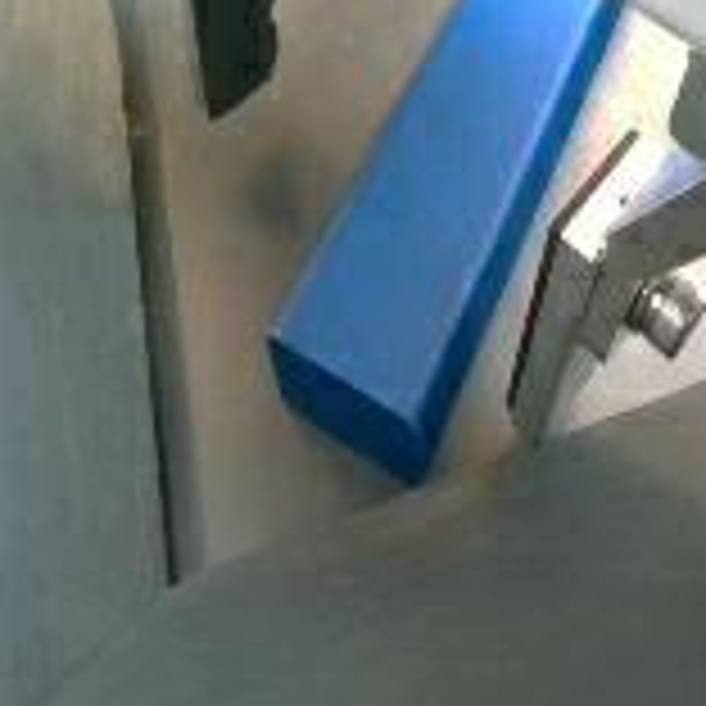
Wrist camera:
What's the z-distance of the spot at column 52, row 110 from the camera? 0.157 m.
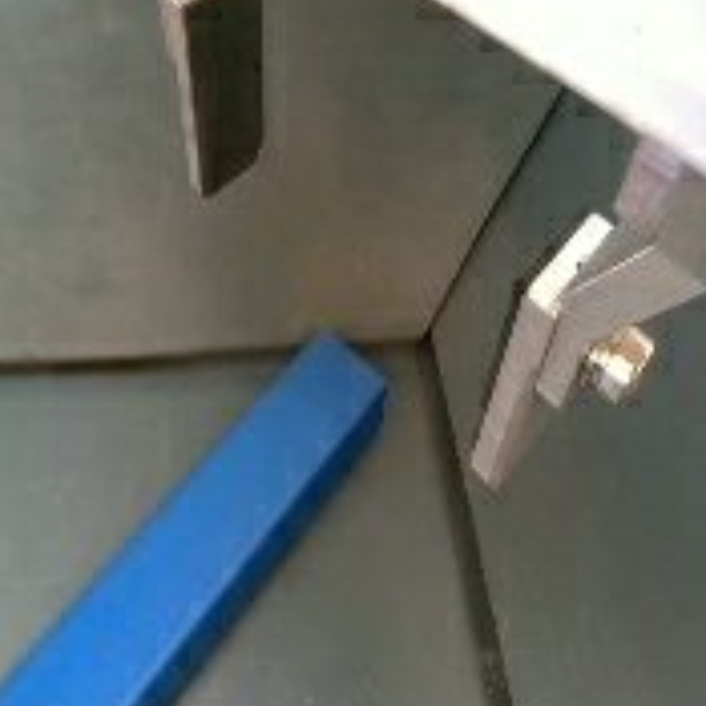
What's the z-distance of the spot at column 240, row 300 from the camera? 0.248 m.
